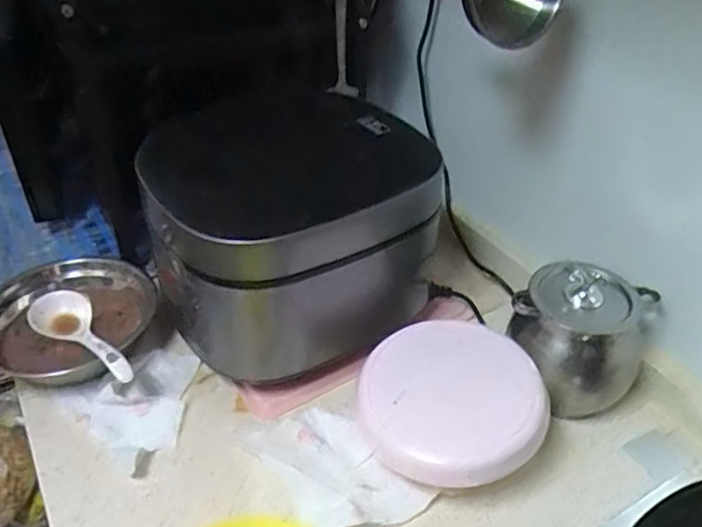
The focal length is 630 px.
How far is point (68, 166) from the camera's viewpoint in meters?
1.078

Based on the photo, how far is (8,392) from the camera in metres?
1.413

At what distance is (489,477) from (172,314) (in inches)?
14.26

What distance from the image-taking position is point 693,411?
0.623 meters

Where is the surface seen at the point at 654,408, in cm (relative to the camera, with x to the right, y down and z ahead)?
(31.0, 14.8, 64.3)

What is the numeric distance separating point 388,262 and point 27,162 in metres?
0.779

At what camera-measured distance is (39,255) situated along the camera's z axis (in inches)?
33.49

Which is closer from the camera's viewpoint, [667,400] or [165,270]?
[667,400]

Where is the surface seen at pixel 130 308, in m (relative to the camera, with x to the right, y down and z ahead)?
(-0.263, 0.054, 0.750)

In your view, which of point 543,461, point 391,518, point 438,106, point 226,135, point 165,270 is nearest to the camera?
point 391,518

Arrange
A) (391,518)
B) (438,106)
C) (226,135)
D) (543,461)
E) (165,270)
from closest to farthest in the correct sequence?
1. (391,518)
2. (543,461)
3. (165,270)
4. (226,135)
5. (438,106)

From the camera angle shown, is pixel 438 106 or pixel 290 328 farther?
pixel 438 106

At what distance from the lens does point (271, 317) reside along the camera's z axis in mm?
591

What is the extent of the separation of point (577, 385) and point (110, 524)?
1.509ft

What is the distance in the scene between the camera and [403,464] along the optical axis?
0.549 metres

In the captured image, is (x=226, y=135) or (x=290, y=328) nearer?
(x=290, y=328)

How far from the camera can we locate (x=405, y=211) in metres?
0.588

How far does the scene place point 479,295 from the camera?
2.693 feet

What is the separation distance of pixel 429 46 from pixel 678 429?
0.566 m

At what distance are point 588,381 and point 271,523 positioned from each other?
1.095 ft

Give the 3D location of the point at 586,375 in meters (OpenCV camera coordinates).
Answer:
(0.233, 0.111, 0.622)

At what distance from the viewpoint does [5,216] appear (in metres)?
0.902

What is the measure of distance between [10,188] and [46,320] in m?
0.329
